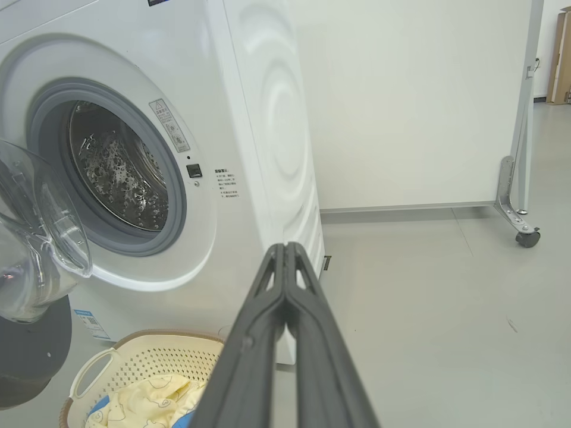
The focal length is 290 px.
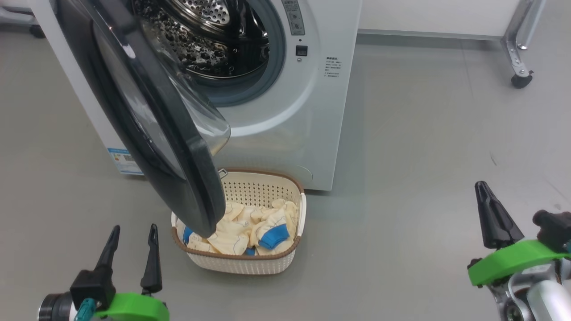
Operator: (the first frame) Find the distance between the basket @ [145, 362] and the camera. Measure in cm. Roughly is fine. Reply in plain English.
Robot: Measured from the camera, the basket @ [145, 362] is 65 centimeters away.
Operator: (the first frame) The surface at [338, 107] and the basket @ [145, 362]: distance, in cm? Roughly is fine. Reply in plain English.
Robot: A straight line from the surface at [338, 107] to the basket @ [145, 362] would be 89 centimeters long.
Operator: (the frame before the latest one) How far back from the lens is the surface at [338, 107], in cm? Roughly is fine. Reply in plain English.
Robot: The camera depth at the surface at [338, 107] is 97 centimeters.
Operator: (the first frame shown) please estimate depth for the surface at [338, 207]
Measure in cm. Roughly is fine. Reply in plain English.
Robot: The picture puts the surface at [338, 207] at a depth of 115 centimeters.
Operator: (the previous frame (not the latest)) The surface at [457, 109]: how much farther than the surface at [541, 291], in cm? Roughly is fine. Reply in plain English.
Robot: Behind the surface at [541, 291], at a greater camera distance, sits the surface at [457, 109], by 18 centimeters.
